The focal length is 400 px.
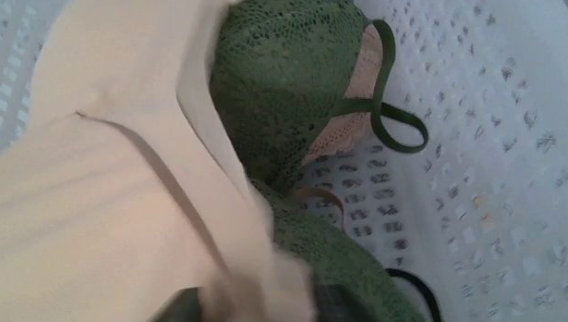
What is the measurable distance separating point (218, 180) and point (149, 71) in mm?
60

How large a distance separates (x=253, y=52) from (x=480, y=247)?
0.121 metres

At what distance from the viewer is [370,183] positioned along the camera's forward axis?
0.729 feet

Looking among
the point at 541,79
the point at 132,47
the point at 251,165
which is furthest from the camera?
the point at 251,165

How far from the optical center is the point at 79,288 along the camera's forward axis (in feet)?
0.380

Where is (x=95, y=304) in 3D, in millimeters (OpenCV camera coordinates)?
(-55, 42, 111)

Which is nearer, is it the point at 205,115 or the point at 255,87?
the point at 205,115

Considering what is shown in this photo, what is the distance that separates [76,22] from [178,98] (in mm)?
76

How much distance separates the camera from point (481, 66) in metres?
0.159

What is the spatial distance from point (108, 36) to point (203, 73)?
0.164 ft

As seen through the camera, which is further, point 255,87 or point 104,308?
point 255,87

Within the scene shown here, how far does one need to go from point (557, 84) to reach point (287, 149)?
10.0 centimetres

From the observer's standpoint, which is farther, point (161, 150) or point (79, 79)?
point (79, 79)

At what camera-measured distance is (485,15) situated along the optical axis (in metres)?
0.154

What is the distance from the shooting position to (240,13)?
6.45 inches

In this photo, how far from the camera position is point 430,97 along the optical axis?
0.196 meters

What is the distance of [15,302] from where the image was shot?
120 millimetres

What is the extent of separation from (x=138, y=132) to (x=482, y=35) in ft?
0.437

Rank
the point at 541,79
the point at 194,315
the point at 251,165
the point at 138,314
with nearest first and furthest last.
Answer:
the point at 194,315 < the point at 138,314 < the point at 541,79 < the point at 251,165

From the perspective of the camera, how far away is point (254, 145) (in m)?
0.175

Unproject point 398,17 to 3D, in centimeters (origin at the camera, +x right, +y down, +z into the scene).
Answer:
(6.4, -8.1, 23.0)

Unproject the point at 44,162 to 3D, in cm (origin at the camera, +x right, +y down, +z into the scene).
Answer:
(-8.9, 0.0, 14.1)

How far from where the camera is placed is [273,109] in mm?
170
